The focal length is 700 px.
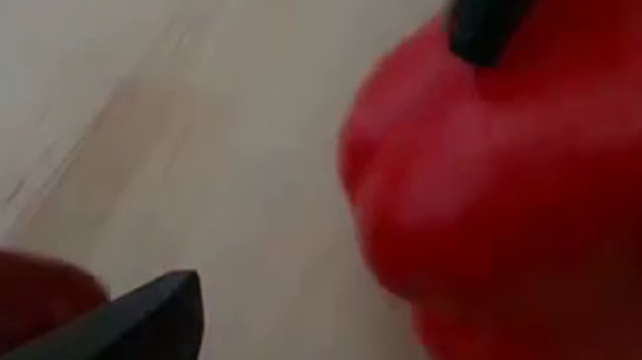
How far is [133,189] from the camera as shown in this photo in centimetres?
20.0

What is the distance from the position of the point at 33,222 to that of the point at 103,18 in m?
0.080

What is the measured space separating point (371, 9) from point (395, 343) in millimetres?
114

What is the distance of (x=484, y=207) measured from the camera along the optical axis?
11.0cm

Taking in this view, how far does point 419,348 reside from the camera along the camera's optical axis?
161 mm

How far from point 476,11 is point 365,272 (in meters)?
0.085

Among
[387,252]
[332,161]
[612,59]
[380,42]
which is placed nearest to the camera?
[612,59]

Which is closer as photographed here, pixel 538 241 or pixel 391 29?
pixel 538 241

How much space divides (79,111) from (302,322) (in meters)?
0.101

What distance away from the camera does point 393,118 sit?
12.4 centimetres

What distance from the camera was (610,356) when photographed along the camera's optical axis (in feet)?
0.429

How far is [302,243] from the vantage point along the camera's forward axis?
182 mm

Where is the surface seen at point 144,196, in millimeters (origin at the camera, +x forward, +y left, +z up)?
(198, 48, -5)

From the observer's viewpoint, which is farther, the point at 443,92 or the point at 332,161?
the point at 332,161

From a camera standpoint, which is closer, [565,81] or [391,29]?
[565,81]

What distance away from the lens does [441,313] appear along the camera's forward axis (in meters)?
0.129

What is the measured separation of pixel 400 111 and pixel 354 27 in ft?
0.356

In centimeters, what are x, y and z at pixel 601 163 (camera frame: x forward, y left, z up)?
(10.2, -4.2, 0.2)

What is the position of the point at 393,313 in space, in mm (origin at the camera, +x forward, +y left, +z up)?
(167, -18, -32)

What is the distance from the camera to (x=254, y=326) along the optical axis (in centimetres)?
17.1

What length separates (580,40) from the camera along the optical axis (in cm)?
10.5

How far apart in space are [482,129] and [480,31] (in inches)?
0.60

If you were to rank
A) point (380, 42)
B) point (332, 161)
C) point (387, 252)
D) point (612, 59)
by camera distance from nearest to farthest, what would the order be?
point (612, 59) → point (387, 252) → point (332, 161) → point (380, 42)
